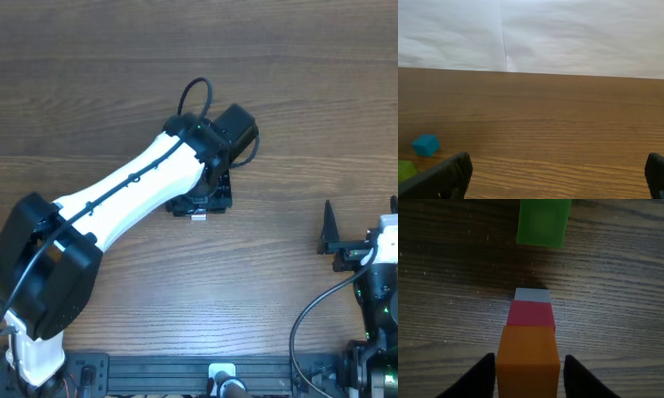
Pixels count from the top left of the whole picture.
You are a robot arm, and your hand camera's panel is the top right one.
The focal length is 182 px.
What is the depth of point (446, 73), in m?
0.630
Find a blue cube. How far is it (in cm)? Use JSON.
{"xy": [426, 145], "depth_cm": 30.8}
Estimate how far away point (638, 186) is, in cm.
27.3
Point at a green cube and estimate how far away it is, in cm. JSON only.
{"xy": [399, 171], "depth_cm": 25.9}
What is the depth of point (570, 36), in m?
0.565
